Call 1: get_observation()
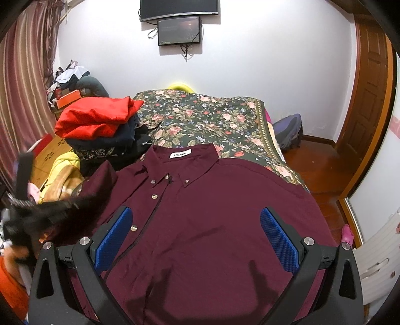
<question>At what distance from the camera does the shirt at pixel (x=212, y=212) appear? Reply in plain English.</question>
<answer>The photo places the shirt at pixel (x=212, y=212) at a depth of 0.239 metres.</answer>
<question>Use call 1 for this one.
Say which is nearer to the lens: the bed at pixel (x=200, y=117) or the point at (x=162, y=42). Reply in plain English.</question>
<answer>Checking the bed at pixel (x=200, y=117) against the point at (x=162, y=42), the one with less depth is the bed at pixel (x=200, y=117).</answer>
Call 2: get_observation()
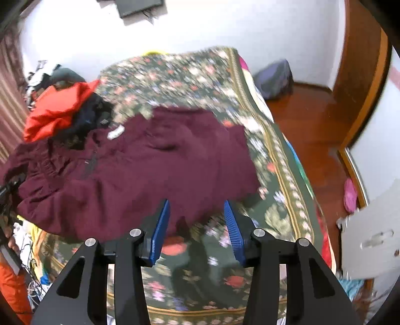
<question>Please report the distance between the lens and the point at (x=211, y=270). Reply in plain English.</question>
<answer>The camera's distance to the point at (x=211, y=270) comes out to 0.145 metres.</answer>
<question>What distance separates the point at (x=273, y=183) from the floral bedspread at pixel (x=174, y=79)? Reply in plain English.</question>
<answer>The distance from the point at (x=273, y=183) to the floral bedspread at pixel (x=174, y=79) is 0.560 metres.</answer>
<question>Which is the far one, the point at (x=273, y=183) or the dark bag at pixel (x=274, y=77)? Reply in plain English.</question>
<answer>Of the pair the point at (x=273, y=183) and the dark bag at pixel (x=274, y=77), the one farther out is the dark bag at pixel (x=274, y=77).</answer>
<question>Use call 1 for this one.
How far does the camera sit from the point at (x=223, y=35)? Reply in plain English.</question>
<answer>By my estimate, the point at (x=223, y=35) is 1.019 metres from the camera.</answer>
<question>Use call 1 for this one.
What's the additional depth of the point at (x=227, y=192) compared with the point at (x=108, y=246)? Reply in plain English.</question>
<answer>Measured from the camera, the point at (x=227, y=192) sits behind the point at (x=108, y=246) by 0.210 metres.</answer>
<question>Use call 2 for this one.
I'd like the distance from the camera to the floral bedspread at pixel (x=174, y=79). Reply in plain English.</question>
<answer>The camera sees the floral bedspread at pixel (x=174, y=79) at a depth of 0.568 metres.</answer>
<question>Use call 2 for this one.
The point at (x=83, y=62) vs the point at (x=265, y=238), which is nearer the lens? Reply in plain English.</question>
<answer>Comparing how far the point at (x=83, y=62) and the point at (x=265, y=238) are from the camera, the nearer is the point at (x=265, y=238).</answer>
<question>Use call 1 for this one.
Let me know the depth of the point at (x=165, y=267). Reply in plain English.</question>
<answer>From where the picture was taken, the point at (x=165, y=267) is about 0.170 metres away.</answer>
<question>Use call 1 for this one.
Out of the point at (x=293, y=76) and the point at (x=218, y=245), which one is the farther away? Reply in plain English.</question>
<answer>Between the point at (x=293, y=76) and the point at (x=218, y=245), the object deeper in the scene is the point at (x=293, y=76).</answer>
